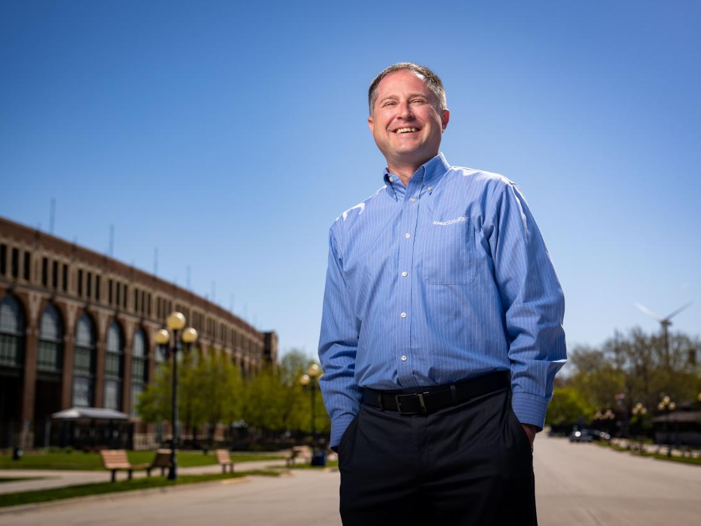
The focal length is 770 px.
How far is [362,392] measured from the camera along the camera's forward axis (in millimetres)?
3286

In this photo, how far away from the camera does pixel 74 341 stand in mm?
60394

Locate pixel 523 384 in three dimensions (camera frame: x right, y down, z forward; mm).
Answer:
(612, 428, 2732)

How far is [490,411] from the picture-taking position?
2.81 meters

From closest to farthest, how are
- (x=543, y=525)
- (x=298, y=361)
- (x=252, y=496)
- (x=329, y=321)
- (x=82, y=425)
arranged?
1. (x=329, y=321)
2. (x=543, y=525)
3. (x=252, y=496)
4. (x=82, y=425)
5. (x=298, y=361)

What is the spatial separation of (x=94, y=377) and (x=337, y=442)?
63.9 m

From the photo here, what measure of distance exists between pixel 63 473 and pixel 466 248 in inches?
1087

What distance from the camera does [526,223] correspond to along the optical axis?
3.05 metres

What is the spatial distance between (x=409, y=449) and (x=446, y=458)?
0.15m

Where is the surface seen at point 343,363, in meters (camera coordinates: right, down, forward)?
(-0.03, 0.44, 3.37)

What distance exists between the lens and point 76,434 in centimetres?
5812

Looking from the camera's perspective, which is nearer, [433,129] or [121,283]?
[433,129]

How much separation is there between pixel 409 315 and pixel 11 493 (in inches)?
637

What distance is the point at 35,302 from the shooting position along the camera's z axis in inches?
2164

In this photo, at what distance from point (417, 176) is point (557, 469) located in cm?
2815

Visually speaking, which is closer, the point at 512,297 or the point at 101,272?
the point at 512,297

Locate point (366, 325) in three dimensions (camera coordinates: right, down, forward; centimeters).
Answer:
(7, 26, 323)

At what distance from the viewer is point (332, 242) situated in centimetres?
369

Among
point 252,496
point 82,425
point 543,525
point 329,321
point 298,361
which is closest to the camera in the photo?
point 329,321

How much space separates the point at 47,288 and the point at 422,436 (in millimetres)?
58156

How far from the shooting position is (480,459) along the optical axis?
2.75 metres

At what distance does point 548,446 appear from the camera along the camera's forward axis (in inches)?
2780

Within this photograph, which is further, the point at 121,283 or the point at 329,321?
the point at 121,283
